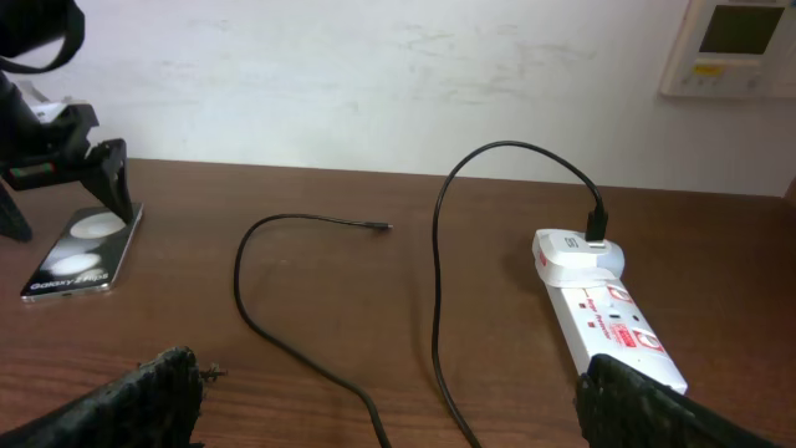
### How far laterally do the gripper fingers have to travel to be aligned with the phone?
Maybe 30.5 cm left.

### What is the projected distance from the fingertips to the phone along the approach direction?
Roughly 25.7 cm ahead of the tips.

